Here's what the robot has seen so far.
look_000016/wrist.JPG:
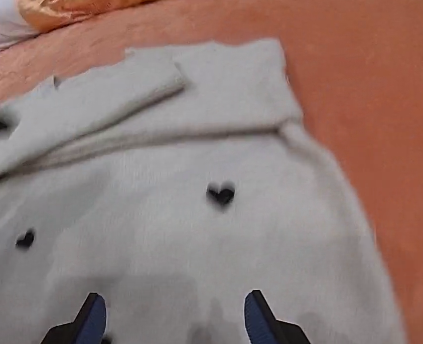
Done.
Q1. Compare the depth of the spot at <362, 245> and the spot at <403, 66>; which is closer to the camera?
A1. the spot at <362, 245>

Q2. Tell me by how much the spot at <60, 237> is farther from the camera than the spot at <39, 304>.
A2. 0.040 meters

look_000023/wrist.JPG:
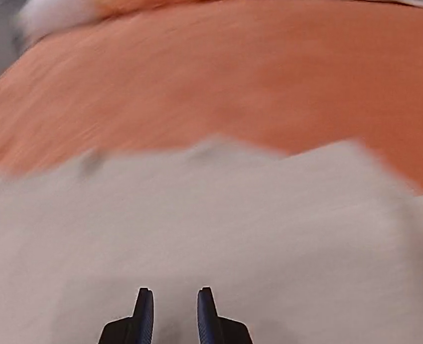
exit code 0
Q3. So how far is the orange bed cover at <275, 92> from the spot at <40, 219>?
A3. 0.312 meters

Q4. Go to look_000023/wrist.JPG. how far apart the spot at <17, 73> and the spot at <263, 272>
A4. 0.871 meters

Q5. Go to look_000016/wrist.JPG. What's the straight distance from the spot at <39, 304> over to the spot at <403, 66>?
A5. 0.501 meters

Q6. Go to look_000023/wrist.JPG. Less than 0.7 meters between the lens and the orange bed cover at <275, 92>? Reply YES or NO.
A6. YES

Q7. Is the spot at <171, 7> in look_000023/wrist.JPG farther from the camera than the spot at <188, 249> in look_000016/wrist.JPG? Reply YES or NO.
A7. YES

